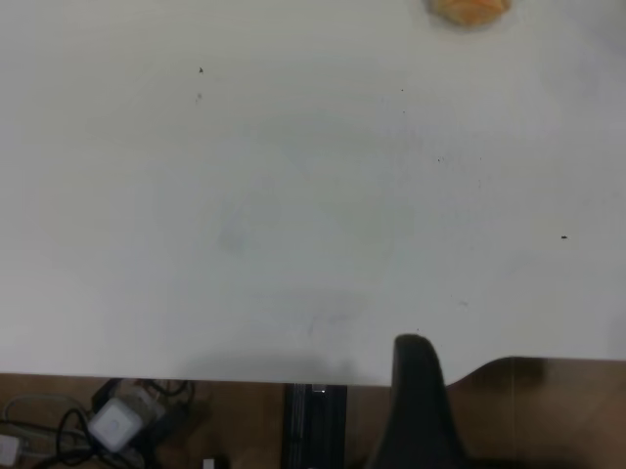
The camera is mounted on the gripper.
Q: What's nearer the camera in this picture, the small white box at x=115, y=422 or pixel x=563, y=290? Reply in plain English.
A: Looks like pixel x=563, y=290.
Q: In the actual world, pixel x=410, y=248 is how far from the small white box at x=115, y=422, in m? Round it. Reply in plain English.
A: It's about 0.86 metres.
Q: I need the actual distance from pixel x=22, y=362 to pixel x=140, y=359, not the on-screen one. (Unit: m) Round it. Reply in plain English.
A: roughly 0.08 metres
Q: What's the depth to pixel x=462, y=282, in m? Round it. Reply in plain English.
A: Close to 0.44 metres.
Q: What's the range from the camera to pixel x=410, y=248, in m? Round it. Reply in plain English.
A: About 0.44 metres.
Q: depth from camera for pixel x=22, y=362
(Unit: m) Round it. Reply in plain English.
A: Maybe 0.42 metres.
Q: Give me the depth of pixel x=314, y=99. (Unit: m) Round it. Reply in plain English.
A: It's roughly 0.46 metres from the lens.
